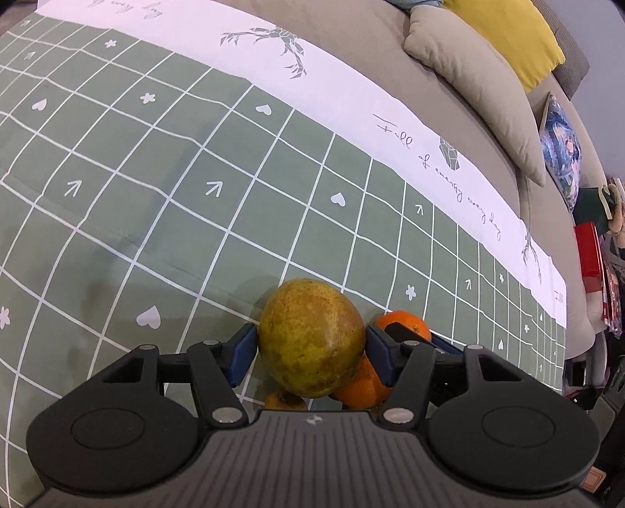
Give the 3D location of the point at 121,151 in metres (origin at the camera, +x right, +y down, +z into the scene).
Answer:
(-0.139, -0.079, 0.166)

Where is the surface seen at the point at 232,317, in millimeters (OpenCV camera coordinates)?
(-52, 36, 178)

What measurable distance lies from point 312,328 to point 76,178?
0.185 m

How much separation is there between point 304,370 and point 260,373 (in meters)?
0.060

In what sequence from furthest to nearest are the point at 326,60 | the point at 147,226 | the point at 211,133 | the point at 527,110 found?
the point at 527,110, the point at 326,60, the point at 211,133, the point at 147,226

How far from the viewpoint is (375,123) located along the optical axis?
0.310m

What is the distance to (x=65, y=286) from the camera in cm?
12.8

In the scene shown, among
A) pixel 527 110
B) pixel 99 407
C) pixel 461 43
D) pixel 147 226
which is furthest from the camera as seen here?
pixel 527 110

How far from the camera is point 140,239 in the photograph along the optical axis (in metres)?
0.160

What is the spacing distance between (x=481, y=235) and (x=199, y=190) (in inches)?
14.08

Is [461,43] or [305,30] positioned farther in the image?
[461,43]

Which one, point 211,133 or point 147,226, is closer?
point 147,226

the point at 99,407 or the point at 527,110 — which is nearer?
the point at 99,407

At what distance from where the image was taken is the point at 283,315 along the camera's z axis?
137 millimetres

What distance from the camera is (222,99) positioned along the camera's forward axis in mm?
219

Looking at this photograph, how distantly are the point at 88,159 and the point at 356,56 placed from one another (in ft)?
1.238

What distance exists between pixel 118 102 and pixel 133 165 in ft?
0.226

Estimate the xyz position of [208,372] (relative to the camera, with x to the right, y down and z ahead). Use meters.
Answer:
(-0.032, 0.034, 0.080)

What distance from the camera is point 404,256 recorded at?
26.6 cm

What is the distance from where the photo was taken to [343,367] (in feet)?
0.436

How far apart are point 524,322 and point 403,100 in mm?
394

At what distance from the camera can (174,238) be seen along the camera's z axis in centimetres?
17.2

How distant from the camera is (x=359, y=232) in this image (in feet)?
0.813
